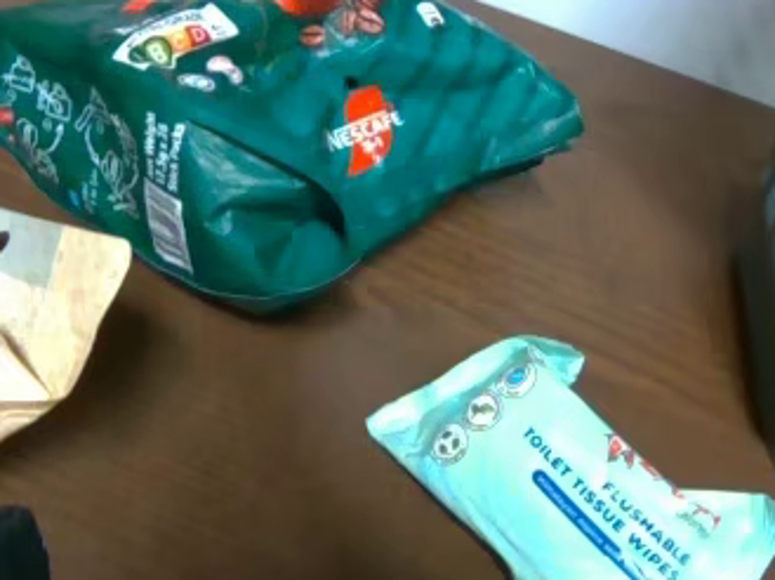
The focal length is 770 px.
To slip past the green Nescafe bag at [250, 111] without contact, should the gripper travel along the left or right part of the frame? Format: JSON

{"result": "right"}

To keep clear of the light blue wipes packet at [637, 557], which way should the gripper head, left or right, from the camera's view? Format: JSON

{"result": "left"}

